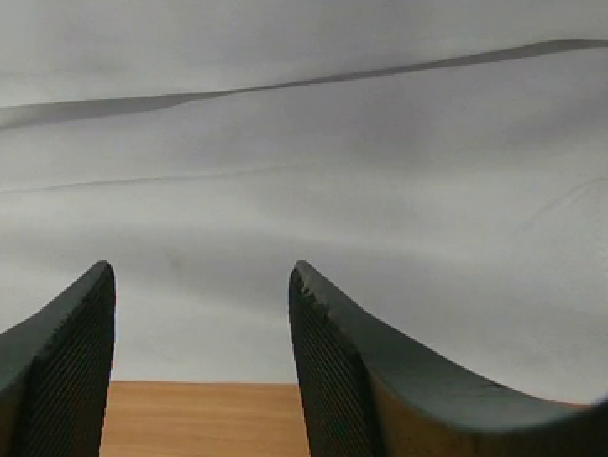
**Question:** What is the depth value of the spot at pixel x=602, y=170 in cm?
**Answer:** 18.9 cm.

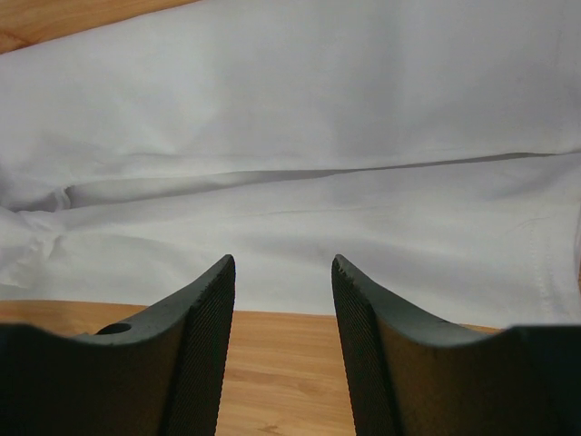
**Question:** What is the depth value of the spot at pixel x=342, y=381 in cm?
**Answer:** 28.5 cm.

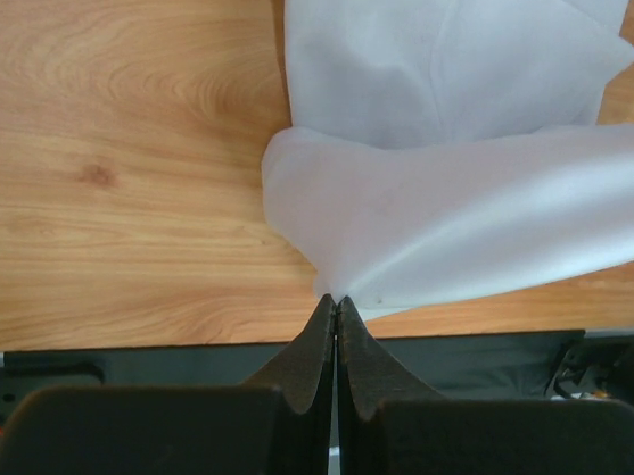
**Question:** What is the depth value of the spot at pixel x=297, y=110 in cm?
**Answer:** 25.1 cm.

